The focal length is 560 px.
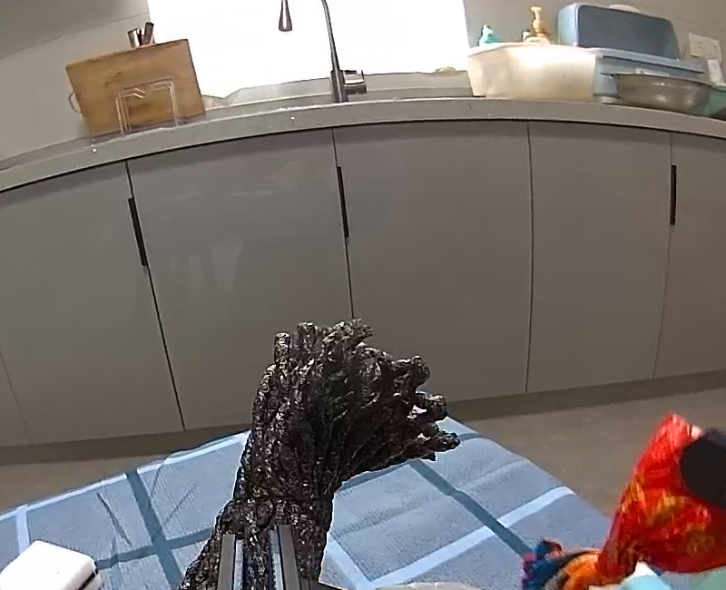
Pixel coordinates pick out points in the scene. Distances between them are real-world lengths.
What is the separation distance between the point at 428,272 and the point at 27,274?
2.935ft

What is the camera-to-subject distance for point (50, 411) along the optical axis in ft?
3.957

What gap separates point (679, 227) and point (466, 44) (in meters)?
0.826

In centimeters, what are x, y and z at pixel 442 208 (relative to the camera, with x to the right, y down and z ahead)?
(17.2, -18.7, 118.8)

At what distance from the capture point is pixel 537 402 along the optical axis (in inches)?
54.31

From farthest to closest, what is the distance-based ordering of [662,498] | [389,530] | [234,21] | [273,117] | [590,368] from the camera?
[234,21] > [590,368] > [273,117] > [389,530] > [662,498]

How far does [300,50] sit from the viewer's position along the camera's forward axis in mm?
1568

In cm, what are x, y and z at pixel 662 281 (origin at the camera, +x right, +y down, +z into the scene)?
(78.2, -7.0, 131.1)

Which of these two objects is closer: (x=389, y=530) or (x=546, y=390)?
(x=389, y=530)

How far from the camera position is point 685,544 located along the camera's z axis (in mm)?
163

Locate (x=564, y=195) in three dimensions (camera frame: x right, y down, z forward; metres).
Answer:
(0.460, -0.238, 1.212)

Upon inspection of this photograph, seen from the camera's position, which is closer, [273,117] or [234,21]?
[273,117]

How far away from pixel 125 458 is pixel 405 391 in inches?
52.87

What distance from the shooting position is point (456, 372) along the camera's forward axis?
51.92 inches

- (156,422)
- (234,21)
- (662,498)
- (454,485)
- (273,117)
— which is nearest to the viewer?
(662,498)

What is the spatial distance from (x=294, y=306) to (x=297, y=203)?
0.739ft

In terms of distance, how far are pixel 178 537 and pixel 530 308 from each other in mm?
1080

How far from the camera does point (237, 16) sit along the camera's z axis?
4.980 ft

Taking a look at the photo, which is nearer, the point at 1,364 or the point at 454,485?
the point at 454,485

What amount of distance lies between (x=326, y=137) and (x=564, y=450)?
0.880 m

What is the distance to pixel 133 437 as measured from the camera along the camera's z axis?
1267 mm

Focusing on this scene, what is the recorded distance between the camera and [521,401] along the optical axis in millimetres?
1373

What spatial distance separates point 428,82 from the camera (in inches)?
64.35
